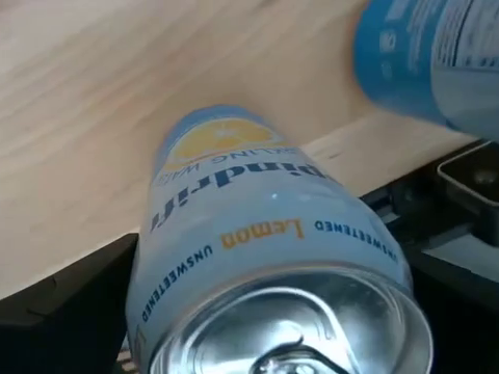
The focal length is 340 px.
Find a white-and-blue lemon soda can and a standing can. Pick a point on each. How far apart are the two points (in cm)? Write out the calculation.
White-and-blue lemon soda can: pixel (265, 239), depth ~ 6.2 cm
Standing can: pixel (452, 62), depth ~ 10.2 cm
Gap across the image ~ 8.0 cm
Depth gap = 10.2 - 6.2 = 4.0 cm
Distance = sqrt(gap across the image**2 + depth gap**2) = sqrt(8.0**2 + 4.0**2) = 8.9 cm
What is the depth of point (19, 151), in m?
0.16
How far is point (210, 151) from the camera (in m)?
0.10
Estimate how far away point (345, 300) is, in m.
0.06
